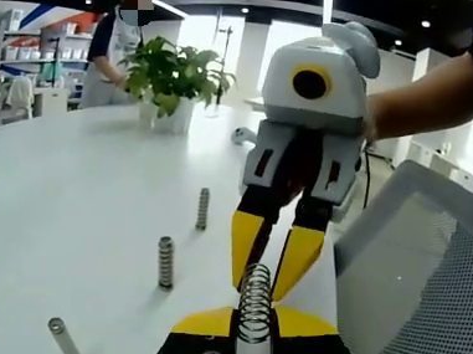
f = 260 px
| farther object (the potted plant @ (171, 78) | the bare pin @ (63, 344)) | The potted plant. |
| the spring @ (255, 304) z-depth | 5in. |
